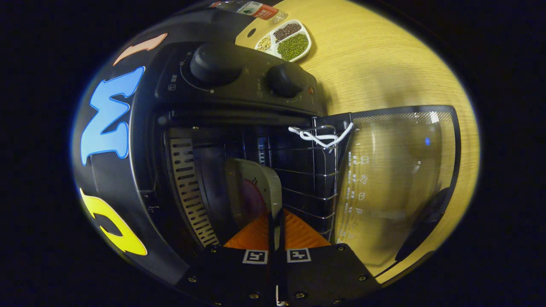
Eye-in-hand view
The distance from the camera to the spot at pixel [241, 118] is 9 centimetres.
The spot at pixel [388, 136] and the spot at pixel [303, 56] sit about 18 centimetres from each other.
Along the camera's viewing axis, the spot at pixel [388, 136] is 11 centimetres out.
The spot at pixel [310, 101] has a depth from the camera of 13 centimetres.
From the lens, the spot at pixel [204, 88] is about 6 centimetres away.
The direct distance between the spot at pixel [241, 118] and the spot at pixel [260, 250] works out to 10 centimetres.
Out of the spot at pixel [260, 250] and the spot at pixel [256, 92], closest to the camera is the spot at pixel [260, 250].
